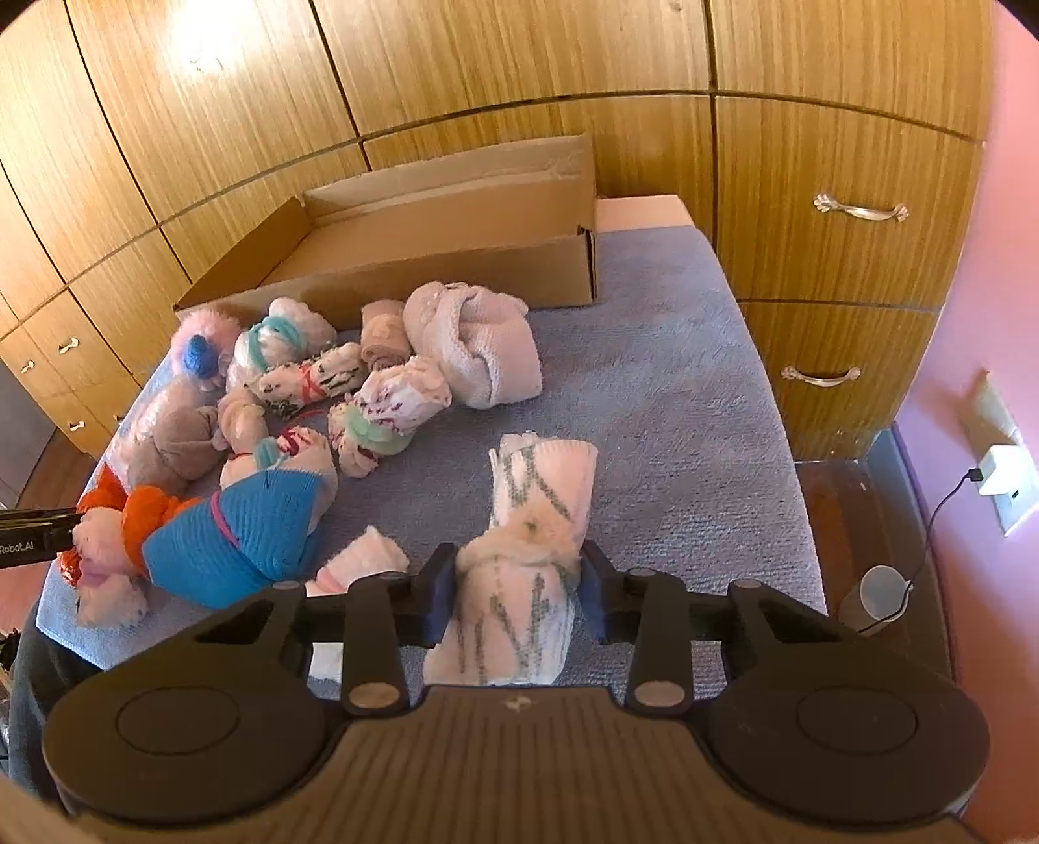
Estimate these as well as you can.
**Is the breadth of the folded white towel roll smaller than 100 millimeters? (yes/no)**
Yes.

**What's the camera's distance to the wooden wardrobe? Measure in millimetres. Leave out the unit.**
341

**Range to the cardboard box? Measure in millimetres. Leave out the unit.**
255

